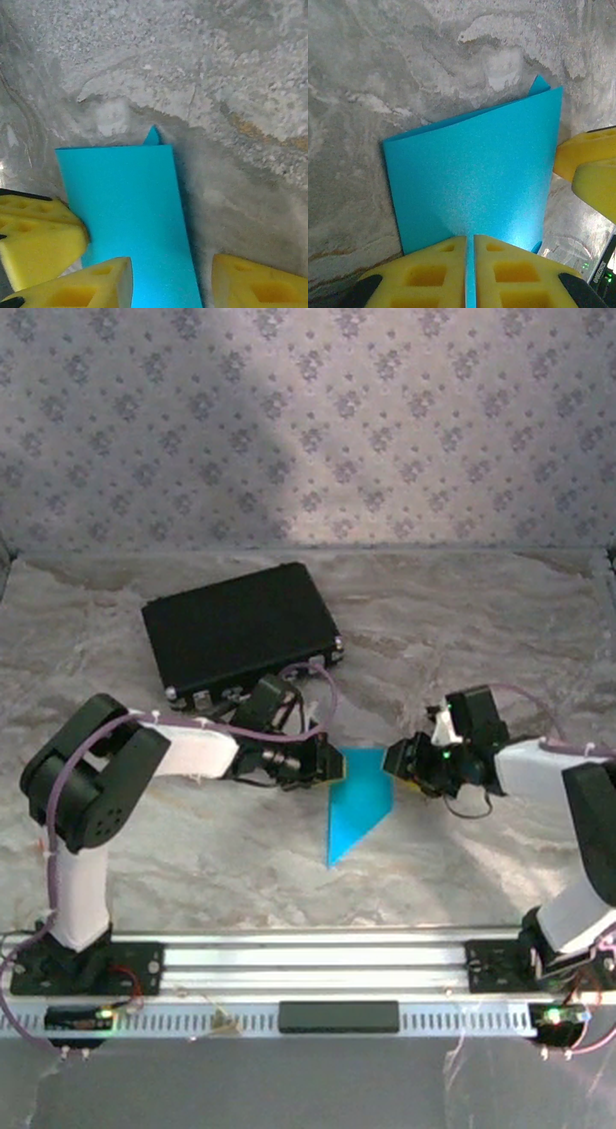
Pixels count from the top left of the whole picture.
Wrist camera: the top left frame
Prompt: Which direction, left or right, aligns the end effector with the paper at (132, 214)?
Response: left

